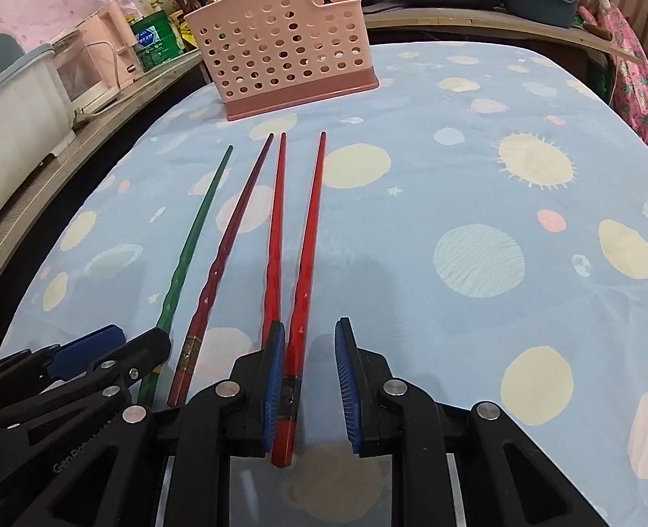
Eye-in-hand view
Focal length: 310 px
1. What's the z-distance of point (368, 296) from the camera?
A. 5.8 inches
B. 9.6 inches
A
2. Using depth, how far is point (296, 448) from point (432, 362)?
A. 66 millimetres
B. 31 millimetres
A
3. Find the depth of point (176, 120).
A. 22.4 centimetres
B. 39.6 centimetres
B
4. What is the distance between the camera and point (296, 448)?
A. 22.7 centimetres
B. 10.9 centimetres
B
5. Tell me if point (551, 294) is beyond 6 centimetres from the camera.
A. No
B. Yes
B
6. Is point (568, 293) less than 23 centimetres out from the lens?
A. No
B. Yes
B
